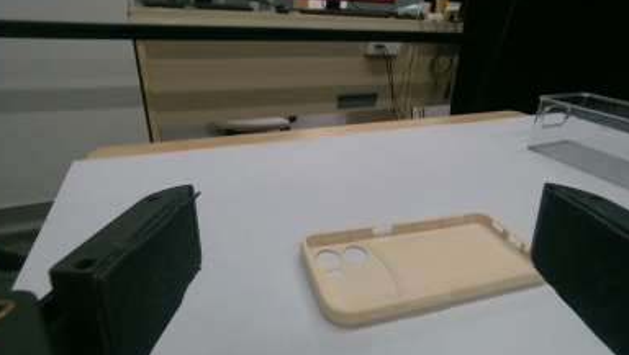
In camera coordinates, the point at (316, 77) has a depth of 1558 millimeters.
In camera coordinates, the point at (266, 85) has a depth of 1495 millimeters.
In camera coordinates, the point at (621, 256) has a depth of 67 millimeters.
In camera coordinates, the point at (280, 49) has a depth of 1446 millimeters.
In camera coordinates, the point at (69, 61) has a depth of 1195 millimeters.
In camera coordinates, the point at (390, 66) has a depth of 1659 millimeters.
